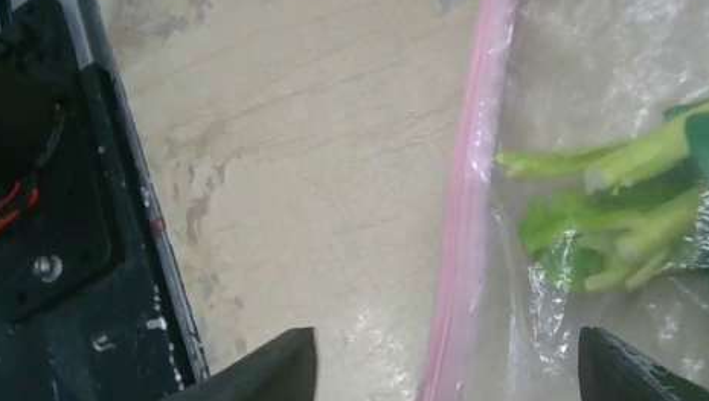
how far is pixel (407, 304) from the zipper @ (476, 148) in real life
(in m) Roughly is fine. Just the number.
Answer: 0.07
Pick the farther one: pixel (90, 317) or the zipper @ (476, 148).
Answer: pixel (90, 317)
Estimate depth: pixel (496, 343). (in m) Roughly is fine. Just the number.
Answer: 0.25
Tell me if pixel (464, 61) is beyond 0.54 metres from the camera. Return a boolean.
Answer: False
